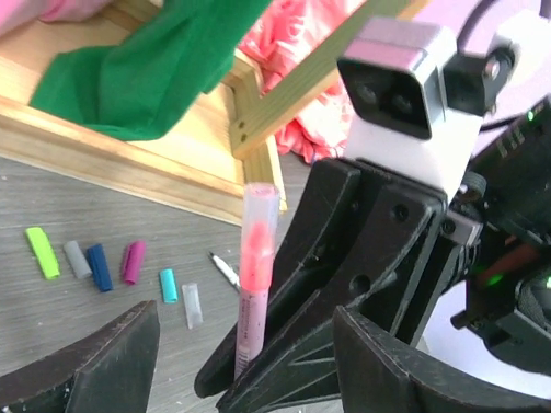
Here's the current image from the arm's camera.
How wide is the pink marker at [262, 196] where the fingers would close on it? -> 11 mm
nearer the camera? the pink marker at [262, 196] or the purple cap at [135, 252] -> The pink marker
